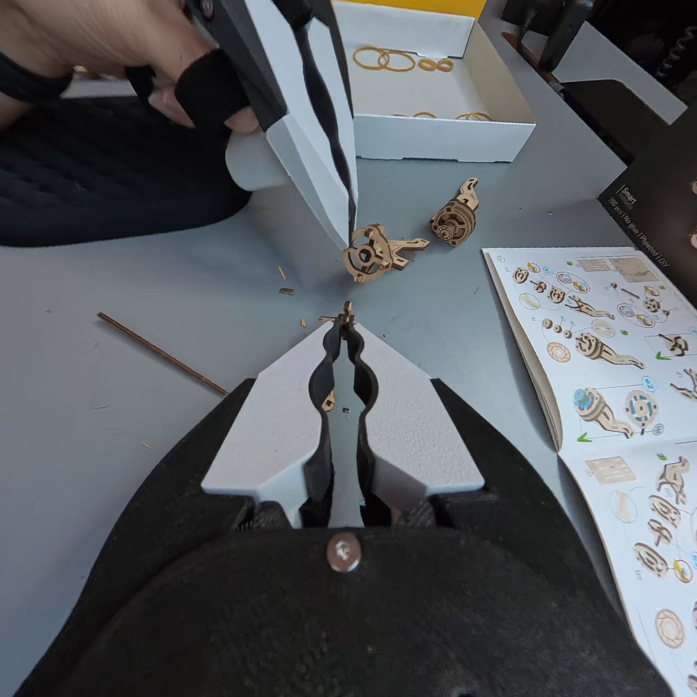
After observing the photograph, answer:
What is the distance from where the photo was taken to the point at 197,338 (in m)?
0.18

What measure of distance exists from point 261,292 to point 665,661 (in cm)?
27.9

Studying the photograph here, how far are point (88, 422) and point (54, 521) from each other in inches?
1.77

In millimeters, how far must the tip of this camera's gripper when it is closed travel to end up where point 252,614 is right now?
122

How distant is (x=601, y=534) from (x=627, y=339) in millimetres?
125

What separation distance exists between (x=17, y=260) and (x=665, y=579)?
40.4 centimetres

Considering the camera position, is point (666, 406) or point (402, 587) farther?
point (666, 406)

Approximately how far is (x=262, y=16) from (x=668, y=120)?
0.50m

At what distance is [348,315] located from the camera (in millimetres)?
160

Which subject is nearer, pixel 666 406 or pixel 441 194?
pixel 666 406

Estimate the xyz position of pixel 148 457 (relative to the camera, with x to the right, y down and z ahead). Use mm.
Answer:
(-102, 56, 149)

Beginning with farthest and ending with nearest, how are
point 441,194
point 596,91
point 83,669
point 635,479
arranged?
point 596,91
point 441,194
point 635,479
point 83,669

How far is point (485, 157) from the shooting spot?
27.1 centimetres

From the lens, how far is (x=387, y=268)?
0.16 meters

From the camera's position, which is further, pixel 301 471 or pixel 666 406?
pixel 666 406

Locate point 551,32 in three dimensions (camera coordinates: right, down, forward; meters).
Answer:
(0.258, -0.402, 0.371)

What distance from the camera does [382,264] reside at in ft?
0.51

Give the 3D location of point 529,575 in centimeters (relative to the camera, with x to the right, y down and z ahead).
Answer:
(2.9, 3.7, 4.7)

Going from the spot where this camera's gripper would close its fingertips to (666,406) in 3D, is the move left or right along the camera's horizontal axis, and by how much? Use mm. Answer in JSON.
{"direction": "right", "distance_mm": 196}

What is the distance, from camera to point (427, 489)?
0.06 meters

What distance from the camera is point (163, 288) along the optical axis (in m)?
0.19

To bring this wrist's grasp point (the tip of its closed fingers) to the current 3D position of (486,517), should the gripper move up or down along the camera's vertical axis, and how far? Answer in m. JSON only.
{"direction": "down", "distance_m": 0.047}

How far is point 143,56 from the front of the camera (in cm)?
13.0

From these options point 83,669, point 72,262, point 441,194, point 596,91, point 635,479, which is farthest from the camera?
point 596,91

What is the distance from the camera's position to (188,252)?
0.20 metres

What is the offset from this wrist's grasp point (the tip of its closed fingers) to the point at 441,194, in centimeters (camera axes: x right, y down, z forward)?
(8.2, -12.0, 9.9)

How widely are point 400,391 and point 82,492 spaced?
16.2 centimetres
